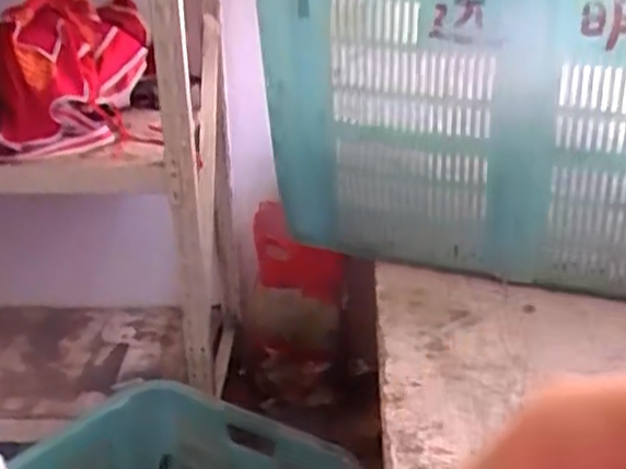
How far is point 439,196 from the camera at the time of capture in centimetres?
96.8

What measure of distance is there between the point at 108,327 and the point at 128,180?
0.824 m

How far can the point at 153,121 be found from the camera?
181.8cm

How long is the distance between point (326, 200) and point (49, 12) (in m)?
0.969

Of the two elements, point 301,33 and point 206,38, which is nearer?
point 301,33

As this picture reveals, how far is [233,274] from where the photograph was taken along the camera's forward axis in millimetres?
2372

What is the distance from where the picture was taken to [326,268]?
6.478 feet

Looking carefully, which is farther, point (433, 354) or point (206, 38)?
point (206, 38)

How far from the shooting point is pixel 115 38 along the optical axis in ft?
6.086

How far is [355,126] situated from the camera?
38.45 inches

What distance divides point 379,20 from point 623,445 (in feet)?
2.726

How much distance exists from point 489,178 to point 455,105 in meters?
0.095

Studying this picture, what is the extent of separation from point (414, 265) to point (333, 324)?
44.51 inches

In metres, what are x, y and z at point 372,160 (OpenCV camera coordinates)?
(0.073, -0.091, 0.990)

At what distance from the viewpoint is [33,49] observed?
1.709 m

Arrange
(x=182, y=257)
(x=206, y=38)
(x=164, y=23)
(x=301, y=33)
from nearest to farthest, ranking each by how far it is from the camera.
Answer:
(x=301, y=33)
(x=164, y=23)
(x=182, y=257)
(x=206, y=38)

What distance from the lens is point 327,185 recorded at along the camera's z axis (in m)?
1.039

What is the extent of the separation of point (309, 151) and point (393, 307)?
227 mm

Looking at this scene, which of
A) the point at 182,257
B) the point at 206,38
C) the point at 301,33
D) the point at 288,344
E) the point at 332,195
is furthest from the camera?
the point at 288,344

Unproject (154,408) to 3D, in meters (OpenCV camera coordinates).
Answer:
(-0.304, 0.336, 1.561)

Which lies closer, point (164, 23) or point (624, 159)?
point (624, 159)

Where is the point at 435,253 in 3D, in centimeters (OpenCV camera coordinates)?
(15.6, 2.4, 103.1)

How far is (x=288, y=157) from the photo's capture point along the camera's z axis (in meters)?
1.058
